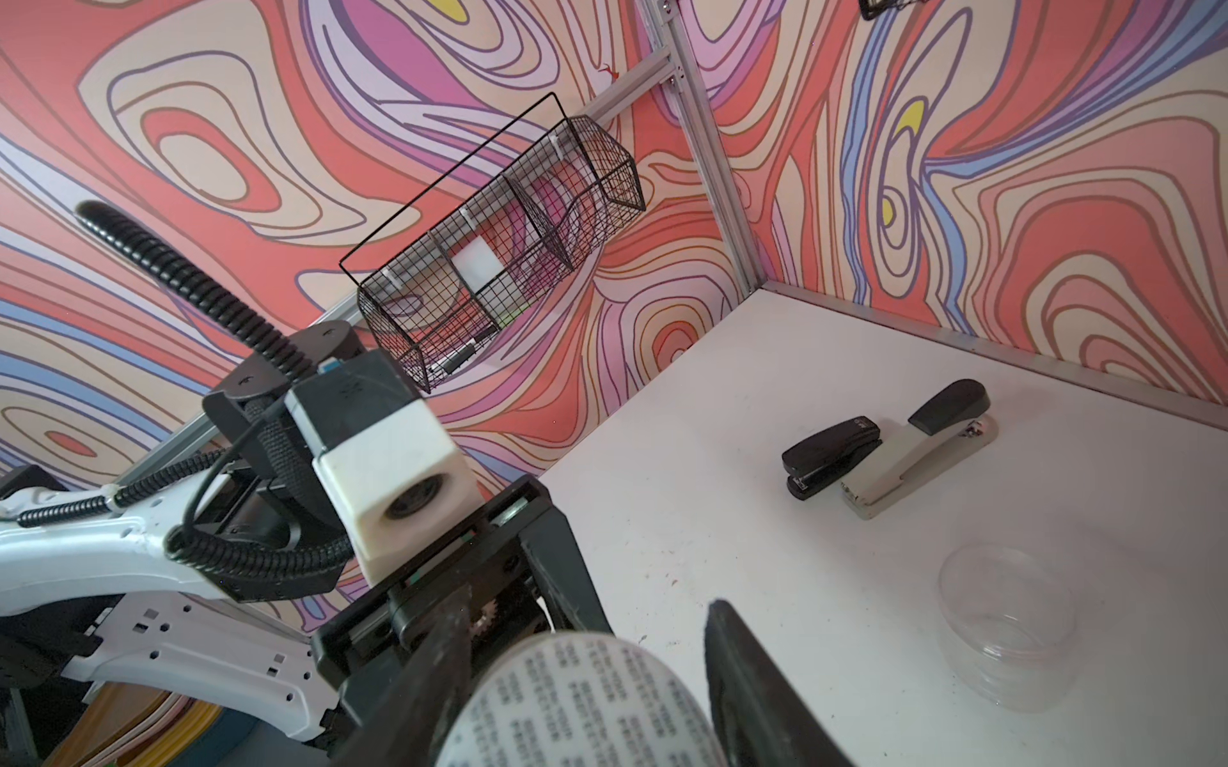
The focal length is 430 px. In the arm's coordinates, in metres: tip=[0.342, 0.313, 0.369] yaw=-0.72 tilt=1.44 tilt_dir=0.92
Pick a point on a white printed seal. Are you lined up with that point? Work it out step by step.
White printed seal: pixel (584, 704)
Spot straight below the gripper: below the picture
Gap right in the picture ≈ 0.001 m
Gap up in the picture ≈ -0.016 m (measured in the arm's xy plane; from this camera angle, the point appears above the landing spot)
Picture right, in the arm's axes = (cos(yaw), sin(yaw)) = (cos(-0.72), sin(-0.72)) = (0.752, -0.659)
Picture up, in the arm's axes = (-sin(yaw), cos(yaw)) = (0.659, 0.752)
Move = gap right * picture right + gap up * picture up = 0.001 * (0.752, -0.659) + (-0.016) * (0.659, 0.752) = (-0.010, -0.013) m
New position = tip + move = (0.342, 0.313) + (-0.010, -0.013) = (0.332, 0.300) m
Distance to move = sqrt((-0.010)^2 + (-0.013)^2) = 0.016 m
Lined up (within 0.02 m)? 0.016 < 0.02, so yes
